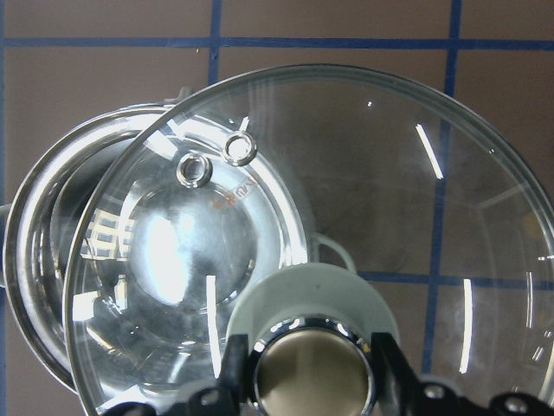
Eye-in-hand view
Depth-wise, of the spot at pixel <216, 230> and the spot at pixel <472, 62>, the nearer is the spot at pixel <216, 230>.
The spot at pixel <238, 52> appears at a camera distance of 40.9 cm.
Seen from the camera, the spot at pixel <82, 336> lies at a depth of 21.5 cm.
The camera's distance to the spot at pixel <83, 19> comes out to 42.0 cm.
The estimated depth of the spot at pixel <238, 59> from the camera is 40.9 cm.
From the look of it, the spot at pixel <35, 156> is 43.6 cm from the camera.
